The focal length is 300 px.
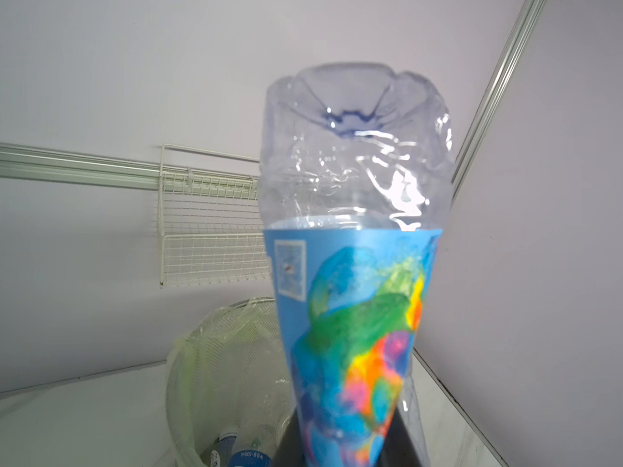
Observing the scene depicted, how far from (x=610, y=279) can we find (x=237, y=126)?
739 millimetres

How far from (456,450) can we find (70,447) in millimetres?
714

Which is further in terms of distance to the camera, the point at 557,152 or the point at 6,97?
the point at 557,152

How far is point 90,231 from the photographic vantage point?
1.680ft

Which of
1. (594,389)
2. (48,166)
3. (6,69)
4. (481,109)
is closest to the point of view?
(6,69)

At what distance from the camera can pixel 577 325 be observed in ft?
1.813

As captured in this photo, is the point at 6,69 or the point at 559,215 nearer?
the point at 6,69

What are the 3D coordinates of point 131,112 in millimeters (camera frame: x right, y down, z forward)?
(-248, -159, 451)

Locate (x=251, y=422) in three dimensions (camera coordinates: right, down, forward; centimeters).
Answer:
(-10.4, 31.6, 55.4)

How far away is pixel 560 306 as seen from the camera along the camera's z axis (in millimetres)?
579

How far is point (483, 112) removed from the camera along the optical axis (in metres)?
0.714

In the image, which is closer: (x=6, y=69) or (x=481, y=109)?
(x=6, y=69)

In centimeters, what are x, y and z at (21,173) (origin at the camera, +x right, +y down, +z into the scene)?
(-36.6, -7.3, 43.0)

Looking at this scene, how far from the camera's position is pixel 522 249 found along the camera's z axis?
649mm

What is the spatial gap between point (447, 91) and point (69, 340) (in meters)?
0.883

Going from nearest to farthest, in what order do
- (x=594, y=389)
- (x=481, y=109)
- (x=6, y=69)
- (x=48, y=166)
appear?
(x=6, y=69) → (x=48, y=166) → (x=594, y=389) → (x=481, y=109)

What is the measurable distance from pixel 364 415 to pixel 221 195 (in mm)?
524

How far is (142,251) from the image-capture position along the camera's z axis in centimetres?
56.1

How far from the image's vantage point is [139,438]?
1.778 feet

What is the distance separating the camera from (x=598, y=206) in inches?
20.57

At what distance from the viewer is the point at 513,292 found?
0.664 meters

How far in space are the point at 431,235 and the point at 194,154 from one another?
1.661 feet

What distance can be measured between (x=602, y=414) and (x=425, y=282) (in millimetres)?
769
